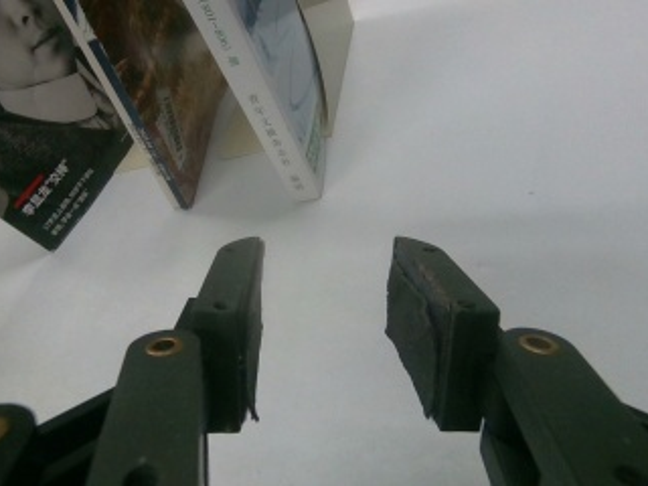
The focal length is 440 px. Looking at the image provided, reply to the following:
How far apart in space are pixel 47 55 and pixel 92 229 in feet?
0.398

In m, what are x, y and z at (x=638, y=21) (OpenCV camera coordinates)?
(0.160, -0.113, 0.238)

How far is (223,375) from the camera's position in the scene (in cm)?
7.3

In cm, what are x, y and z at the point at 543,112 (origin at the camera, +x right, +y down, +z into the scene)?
(10.7, -6.4, 22.4)

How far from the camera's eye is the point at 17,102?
27.1 centimetres

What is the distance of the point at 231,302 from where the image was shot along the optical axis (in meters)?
0.075

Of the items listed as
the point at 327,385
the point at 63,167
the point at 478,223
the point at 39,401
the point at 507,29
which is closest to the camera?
the point at 327,385

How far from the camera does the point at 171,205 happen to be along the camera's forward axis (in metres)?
0.289

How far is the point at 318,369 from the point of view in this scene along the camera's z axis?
0.184 m

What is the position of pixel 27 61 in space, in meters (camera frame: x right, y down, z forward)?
(-0.194, -0.119, 0.271)

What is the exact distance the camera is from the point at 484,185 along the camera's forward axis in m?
0.211

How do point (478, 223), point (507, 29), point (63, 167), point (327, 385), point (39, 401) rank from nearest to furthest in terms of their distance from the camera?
point (327, 385) < point (478, 223) < point (39, 401) < point (507, 29) < point (63, 167)

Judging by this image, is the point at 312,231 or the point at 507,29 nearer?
the point at 312,231

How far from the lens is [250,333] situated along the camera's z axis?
77 millimetres

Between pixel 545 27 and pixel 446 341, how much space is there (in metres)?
0.254

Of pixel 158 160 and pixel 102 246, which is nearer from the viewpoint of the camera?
pixel 158 160

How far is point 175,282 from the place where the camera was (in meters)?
0.244

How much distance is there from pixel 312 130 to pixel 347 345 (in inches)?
4.66

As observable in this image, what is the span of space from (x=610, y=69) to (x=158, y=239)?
0.262m

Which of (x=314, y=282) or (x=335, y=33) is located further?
(x=335, y=33)

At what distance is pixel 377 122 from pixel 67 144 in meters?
0.219

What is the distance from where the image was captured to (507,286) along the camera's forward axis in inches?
7.02

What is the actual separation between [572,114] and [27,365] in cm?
32.3
